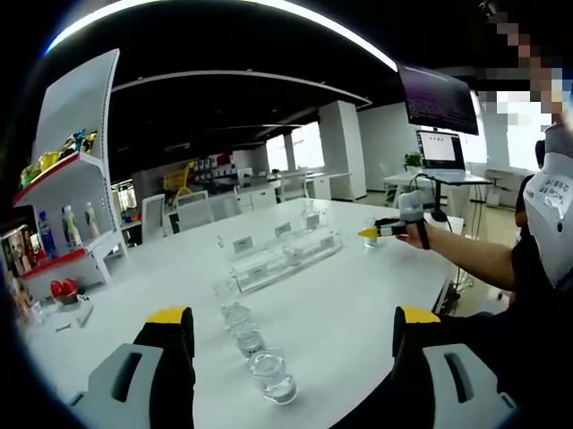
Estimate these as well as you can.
I wonder if the white table at pixel (358, 296) is further away from the camera than the laptop at pixel (441, 150).
Answer:
No
Taking 200 millimetres as the threshold, is point (401, 204) beyond it from the camera?
Answer:
Yes
Let me know the depth of point (354, 176). (in millimetres) Tell me briefly.
Answer:
4421 millimetres from the camera.
Is point (173, 292) nearer to the camera than point (324, 349), or the other way round? Answer in a sentence.
Answer:
Point (324, 349) is the nearer one.
Distance from camera to point (357, 241): does it exceed 400 millimetres?
Answer:
Yes
What's the 3D distance point (173, 292) to the laptop at pixel (441, 150)? (in millimetres) Tell me briefly.
Answer:
Roughly 1360 millimetres in a straight line.
What's the z-distance of point (419, 266) from the camera? (in millimetres) Tell me briefly.
Answer:
Close to 391 millimetres.
